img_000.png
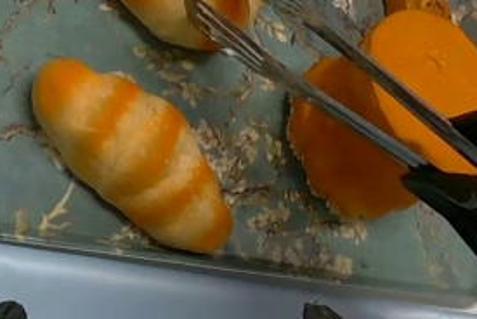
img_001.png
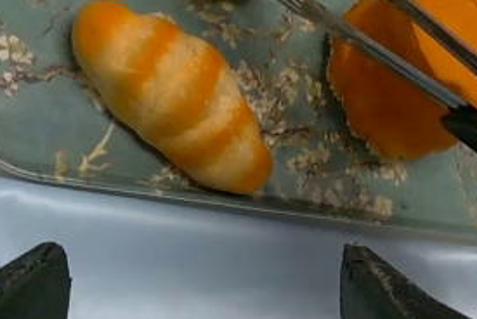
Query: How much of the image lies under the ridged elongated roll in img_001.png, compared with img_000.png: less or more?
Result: More.
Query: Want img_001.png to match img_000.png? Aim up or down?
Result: Up.
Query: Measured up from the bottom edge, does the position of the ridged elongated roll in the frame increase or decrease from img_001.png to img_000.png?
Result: Decrease.
